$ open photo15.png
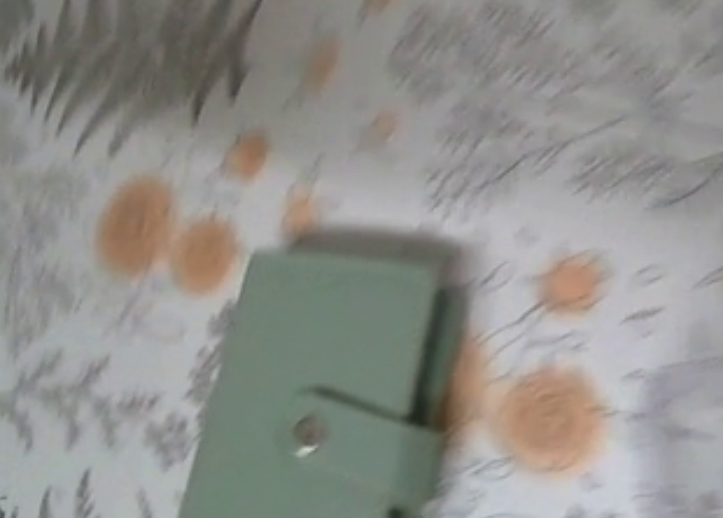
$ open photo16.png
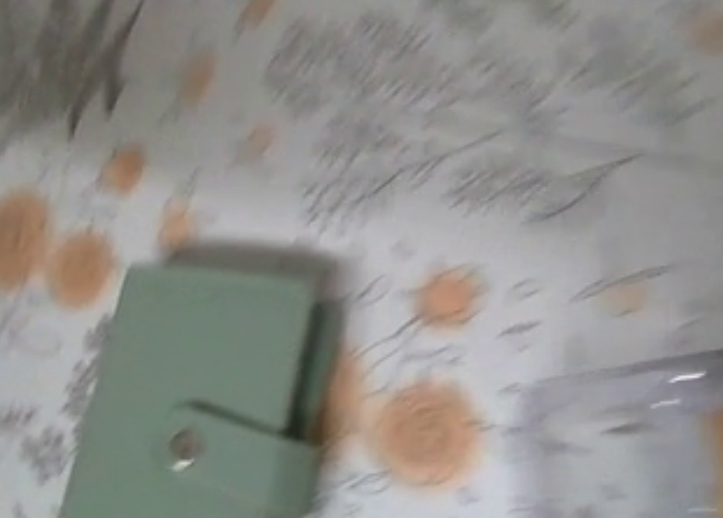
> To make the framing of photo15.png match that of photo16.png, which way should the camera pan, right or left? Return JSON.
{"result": "right"}
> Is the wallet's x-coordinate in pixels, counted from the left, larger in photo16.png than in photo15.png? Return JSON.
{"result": "no"}
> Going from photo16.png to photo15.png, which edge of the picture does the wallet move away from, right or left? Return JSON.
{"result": "left"}
